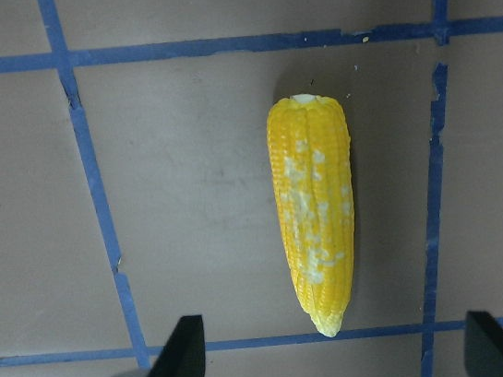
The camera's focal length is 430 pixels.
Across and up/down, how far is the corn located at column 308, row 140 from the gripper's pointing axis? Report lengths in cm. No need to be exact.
Left: 1 cm, up: 6 cm.
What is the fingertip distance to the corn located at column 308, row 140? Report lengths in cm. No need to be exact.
Approx. 13 cm.
